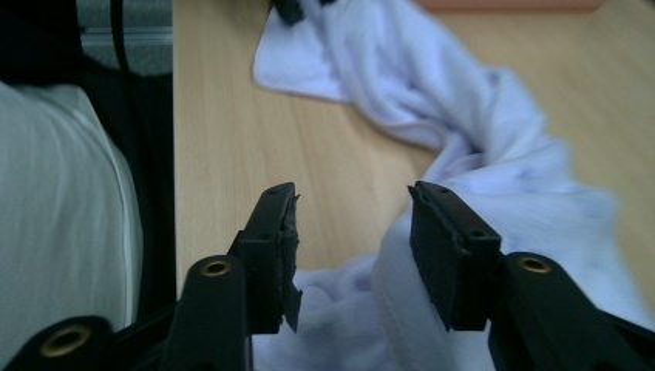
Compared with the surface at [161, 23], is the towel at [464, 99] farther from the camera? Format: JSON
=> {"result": false}
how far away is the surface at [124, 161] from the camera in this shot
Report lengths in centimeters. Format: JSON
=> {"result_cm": 24.7}
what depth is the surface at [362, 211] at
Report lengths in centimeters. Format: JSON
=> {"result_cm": 21.5}
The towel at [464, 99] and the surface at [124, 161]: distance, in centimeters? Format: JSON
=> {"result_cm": 25.1}
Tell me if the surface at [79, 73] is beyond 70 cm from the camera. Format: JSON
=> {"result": false}
